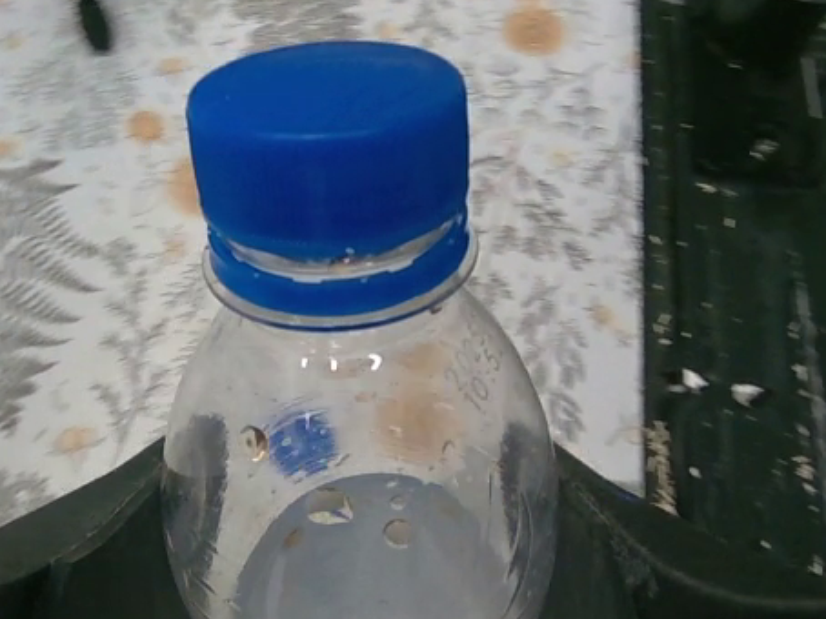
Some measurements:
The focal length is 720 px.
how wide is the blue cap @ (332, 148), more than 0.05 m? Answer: no
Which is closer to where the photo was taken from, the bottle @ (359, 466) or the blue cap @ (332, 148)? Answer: I'd say the blue cap.
